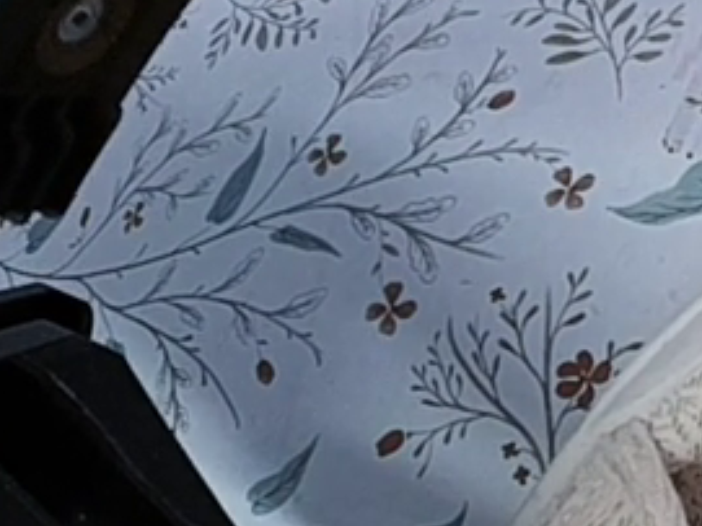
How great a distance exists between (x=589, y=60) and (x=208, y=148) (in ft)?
0.454

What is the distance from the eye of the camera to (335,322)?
23.6cm

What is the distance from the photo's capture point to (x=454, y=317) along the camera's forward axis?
0.703 feet

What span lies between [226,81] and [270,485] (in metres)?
0.157

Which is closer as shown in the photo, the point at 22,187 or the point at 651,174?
the point at 22,187

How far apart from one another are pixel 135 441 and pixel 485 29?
17.1cm

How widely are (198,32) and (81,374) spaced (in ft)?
0.785

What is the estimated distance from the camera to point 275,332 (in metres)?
0.248

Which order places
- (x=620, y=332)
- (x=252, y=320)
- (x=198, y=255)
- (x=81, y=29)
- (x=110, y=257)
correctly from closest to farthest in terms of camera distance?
(x=81, y=29), (x=620, y=332), (x=252, y=320), (x=198, y=255), (x=110, y=257)

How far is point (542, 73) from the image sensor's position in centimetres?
23.3

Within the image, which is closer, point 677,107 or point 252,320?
point 677,107

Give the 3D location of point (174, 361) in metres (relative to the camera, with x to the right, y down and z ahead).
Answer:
(-0.054, 0.029, 0.269)

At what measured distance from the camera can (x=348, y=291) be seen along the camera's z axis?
0.238 metres

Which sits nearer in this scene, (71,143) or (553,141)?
(71,143)

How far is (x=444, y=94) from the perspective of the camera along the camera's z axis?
25.0 centimetres

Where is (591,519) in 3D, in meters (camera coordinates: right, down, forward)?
(0.036, 0.038, 0.124)

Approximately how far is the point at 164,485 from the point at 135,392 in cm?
2.2

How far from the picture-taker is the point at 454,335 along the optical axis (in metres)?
0.212

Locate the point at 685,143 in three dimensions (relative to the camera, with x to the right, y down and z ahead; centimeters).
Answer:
(7.8, -3.0, 19.8)

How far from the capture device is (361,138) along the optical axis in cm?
26.2

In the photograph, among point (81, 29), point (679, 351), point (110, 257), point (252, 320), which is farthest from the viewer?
point (110, 257)

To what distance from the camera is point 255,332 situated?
253 millimetres

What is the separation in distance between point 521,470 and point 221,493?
0.293 feet
